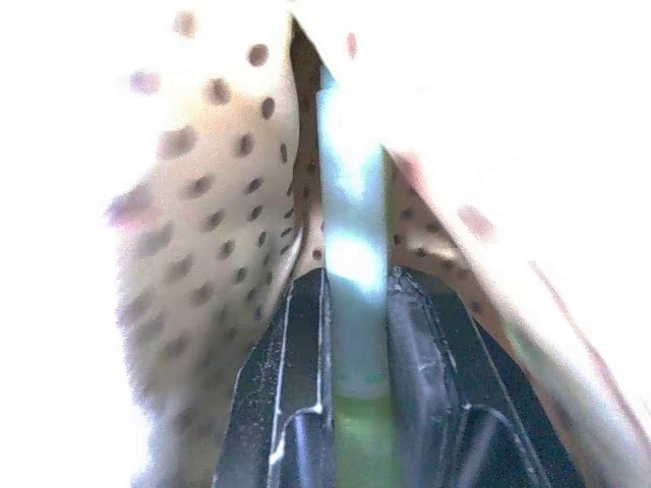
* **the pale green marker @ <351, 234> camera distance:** 0.085 metres
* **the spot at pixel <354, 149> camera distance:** 0.083 metres
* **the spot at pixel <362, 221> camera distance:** 0.085 metres
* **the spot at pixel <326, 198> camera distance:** 0.086 metres
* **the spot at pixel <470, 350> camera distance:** 0.065 metres
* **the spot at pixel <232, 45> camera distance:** 0.063 metres
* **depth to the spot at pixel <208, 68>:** 0.061 metres
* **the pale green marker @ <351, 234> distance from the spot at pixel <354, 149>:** 0.018 metres
